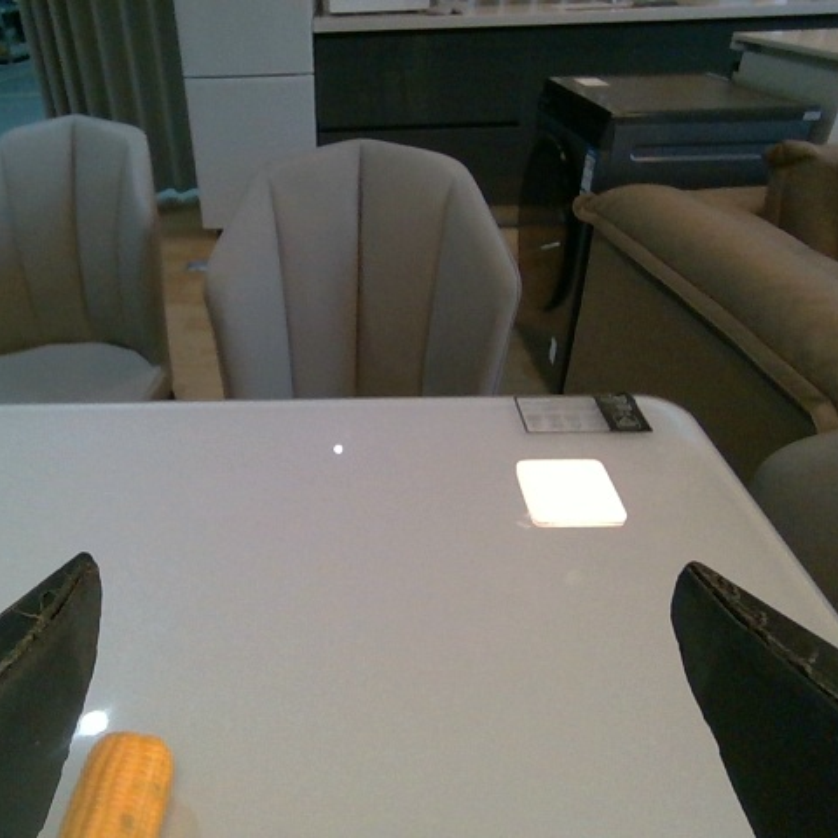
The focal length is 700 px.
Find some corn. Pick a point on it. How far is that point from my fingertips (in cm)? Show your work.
Where the fingertips would meet: pixel (383, 583), depth ≈ 10.0 cm
Corn: pixel (121, 795), depth ≈ 37.8 cm
Ahead = object depth − fingertip depth = 37.8 − 10.0 = 27.8 cm
Right of the fingertips ≈ -12.2 cm
Down from the fingertips ≈ 17.9 cm
Total distance = √(ahead² + right² + down²) = √(27.8² + (-12.2)² + 17.9²) = 35.2 cm
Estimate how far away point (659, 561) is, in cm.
61.1
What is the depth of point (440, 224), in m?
1.000
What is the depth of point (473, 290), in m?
0.968
